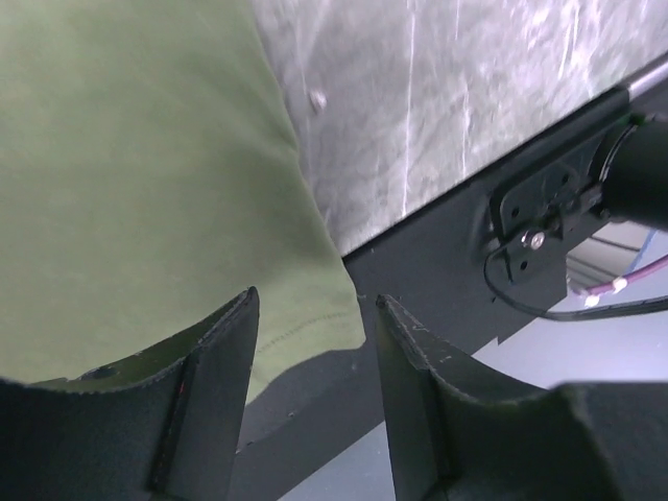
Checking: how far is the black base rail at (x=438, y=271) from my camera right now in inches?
9.3
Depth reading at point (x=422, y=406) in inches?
2.9
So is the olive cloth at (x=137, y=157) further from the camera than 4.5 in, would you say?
Yes.
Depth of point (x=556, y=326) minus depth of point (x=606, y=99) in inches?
2.7
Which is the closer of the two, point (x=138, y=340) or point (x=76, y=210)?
point (x=76, y=210)
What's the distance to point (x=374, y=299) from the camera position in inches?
8.8
